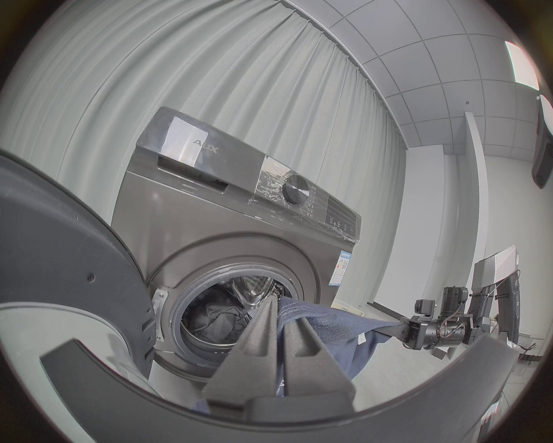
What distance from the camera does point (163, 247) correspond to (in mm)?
211

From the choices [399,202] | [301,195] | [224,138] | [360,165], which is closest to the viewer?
[224,138]

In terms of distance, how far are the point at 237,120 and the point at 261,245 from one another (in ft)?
2.42

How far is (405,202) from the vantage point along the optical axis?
6.757ft

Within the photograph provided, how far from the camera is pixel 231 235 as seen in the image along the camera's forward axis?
0.27 meters

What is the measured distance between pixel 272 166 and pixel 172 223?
20.8 centimetres

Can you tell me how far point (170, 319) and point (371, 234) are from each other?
1892 millimetres

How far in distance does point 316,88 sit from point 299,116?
15.97 inches

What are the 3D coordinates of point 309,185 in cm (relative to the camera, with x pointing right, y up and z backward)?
(7.9, 8.2, -33.6)

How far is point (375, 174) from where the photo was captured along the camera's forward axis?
1.49 metres

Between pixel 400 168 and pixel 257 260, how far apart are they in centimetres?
298.3

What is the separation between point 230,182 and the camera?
0.24 meters

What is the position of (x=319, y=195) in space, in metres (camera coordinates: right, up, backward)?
(0.107, 0.061, -0.352)

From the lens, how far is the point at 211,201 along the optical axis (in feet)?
0.78

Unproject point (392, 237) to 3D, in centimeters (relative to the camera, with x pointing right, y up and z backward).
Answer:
(186.6, -26.5, -199.7)

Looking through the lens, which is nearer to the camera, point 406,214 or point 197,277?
point 197,277

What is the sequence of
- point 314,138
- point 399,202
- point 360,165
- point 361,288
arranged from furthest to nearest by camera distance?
point 399,202 > point 361,288 > point 360,165 > point 314,138

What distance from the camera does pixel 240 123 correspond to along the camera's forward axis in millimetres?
717

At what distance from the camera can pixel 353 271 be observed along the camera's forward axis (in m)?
1.46

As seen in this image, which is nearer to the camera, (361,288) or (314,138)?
(314,138)

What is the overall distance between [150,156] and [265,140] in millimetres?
741

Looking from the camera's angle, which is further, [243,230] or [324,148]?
[324,148]

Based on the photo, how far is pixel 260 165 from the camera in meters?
0.27
